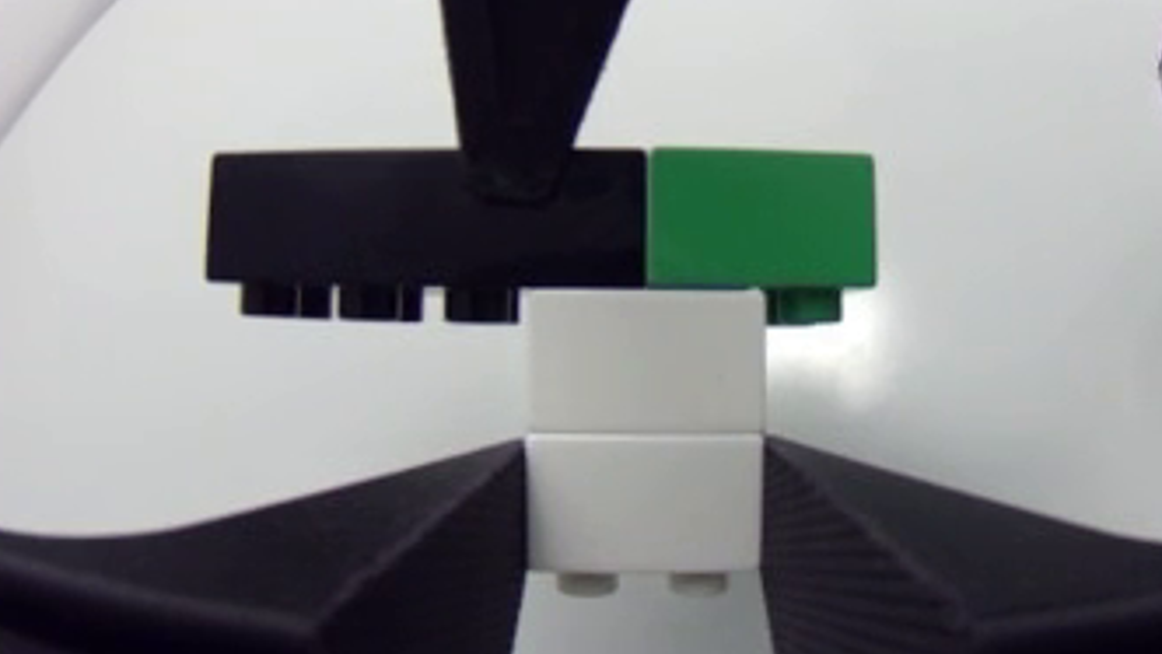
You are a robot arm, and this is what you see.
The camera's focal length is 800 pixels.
### What's the span of the green brick at (764, 215) along its longest direction?
3.2 centimetres

### How wide must the gripper open to fit around the green brick at (764, 215)?
1.9 centimetres

### Along the viewing direction, how far away is the black brick at (425, 229)?
10.7 centimetres

### What's the camera's distance to the green brick at (764, 215)?
10.8 centimetres

### Camera-to-white brick at (645, 389) range?
10.4 centimetres

